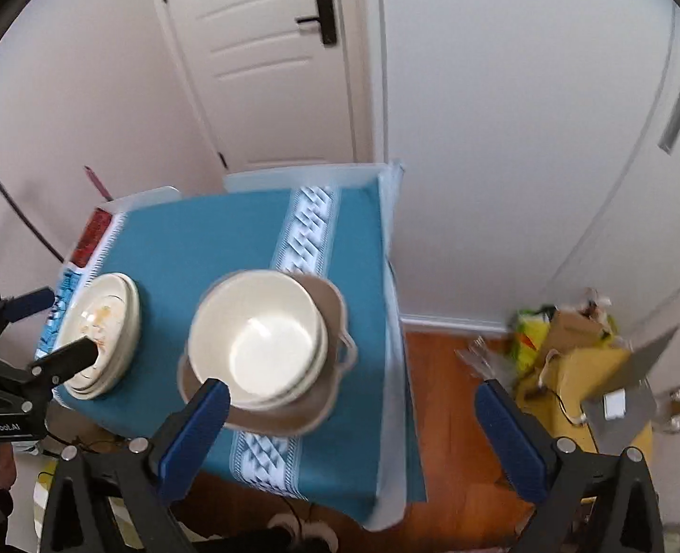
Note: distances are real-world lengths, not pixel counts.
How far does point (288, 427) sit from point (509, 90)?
0.466 metres

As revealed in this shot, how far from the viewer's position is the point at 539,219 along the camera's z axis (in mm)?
459

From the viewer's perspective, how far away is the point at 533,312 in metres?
0.697

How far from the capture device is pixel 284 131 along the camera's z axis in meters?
1.148

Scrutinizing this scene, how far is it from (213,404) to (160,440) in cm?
2.6

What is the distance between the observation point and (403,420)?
0.636ft

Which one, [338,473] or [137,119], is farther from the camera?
[137,119]

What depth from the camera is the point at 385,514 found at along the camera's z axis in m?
0.176

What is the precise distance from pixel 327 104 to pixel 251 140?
0.408 metres

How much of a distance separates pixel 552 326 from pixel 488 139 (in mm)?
542

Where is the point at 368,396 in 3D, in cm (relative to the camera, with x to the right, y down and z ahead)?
(2.3, 9.8, 22.4)

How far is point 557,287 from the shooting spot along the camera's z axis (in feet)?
1.953

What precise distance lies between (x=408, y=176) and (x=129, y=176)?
971 mm

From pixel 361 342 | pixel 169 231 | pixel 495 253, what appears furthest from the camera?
pixel 495 253

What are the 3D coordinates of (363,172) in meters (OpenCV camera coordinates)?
(0.028, -0.133, 0.352)

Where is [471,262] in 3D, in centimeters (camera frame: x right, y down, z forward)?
(30.5, -3.6, 62.7)

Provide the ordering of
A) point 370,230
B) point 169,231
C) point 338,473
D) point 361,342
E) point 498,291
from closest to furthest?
1. point 338,473
2. point 361,342
3. point 370,230
4. point 169,231
5. point 498,291

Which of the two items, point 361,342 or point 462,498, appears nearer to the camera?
point 361,342

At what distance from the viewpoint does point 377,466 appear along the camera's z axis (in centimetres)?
18.8

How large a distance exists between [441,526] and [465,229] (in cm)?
81.7

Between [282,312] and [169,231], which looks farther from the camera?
[169,231]

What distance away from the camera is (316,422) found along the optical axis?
0.522 feet

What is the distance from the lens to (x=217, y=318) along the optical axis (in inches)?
8.39
